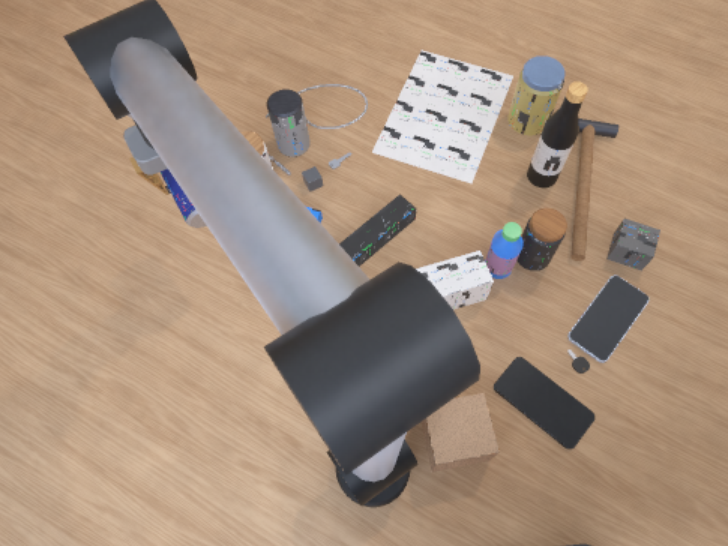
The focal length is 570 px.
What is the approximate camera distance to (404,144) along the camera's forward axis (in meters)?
1.17

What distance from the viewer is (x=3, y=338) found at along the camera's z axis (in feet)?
3.31

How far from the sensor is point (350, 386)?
0.29m

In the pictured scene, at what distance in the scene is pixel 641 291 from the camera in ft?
3.27

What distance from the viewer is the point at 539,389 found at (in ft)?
3.04

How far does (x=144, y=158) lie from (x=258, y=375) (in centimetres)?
40.2

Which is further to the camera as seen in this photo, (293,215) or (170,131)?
(170,131)

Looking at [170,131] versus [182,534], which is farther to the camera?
[182,534]

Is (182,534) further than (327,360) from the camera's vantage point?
Yes

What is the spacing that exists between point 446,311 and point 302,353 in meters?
0.08

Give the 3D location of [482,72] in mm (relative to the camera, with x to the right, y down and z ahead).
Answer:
(256, -431, 1244)

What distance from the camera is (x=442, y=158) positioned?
1.15m

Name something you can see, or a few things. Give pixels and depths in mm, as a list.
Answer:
- phone (608, 318): 976 mm
- jar (536, 95): 1062 mm
- box (634, 245): 987 mm

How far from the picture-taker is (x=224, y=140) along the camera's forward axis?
0.45 meters

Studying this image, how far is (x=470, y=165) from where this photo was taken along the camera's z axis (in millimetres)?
1137

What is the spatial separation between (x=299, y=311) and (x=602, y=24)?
125.9 cm

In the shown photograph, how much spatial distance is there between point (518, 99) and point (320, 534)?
0.85m

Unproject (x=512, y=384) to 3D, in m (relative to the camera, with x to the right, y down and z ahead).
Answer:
(0.246, 0.185, 0.931)
